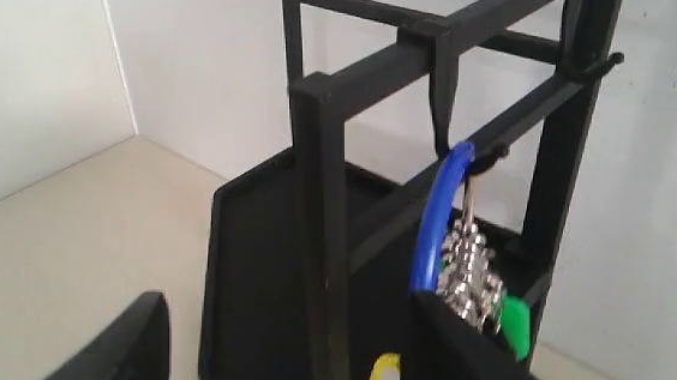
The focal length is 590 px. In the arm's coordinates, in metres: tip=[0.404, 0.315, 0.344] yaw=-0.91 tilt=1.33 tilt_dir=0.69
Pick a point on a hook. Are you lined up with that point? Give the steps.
Hook: pixel (487, 158)
Where the gripper would land, going straight down: below the picture
Error right in the picture ≈ 0.071 m
Error up in the picture ≈ 0.103 m
Picture right, in the arm's axes = (cos(yaw), sin(yaw)) = (cos(-0.91), sin(-0.91)) = (0.614, -0.790)
Picture up, in the arm's axes = (-sin(yaw), cos(yaw)) = (0.790, 0.614)
Move = error right * picture right + error up * picture up = 0.071 * (0.614, -0.790) + 0.103 * (0.790, 0.614) = (0.125, 0.007) m
New position = tip + move = (0.404, 0.315) + (0.125, 0.007) = (0.529, 0.322) m
Length of the move = sqrt(0.125^2 + 0.007^2) = 0.125 m
Lined up (within 0.02 m)? 0.125 >= 0.02, so no
